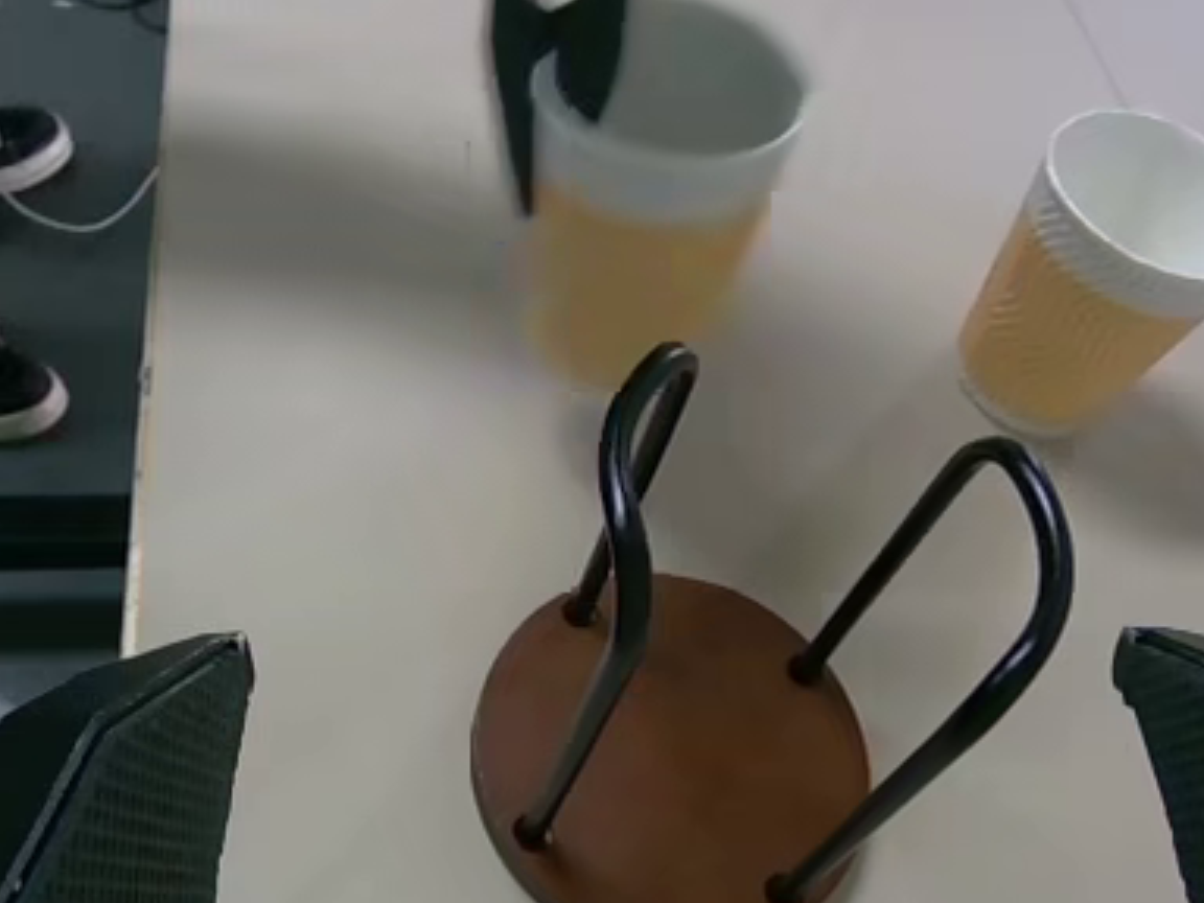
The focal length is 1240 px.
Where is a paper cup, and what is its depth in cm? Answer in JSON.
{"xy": [1061, 305], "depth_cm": 37.5}
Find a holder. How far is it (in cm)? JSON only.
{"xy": [713, 760], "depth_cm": 32.6}
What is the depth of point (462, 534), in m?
0.36
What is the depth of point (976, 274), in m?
0.46
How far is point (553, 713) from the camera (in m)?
0.32
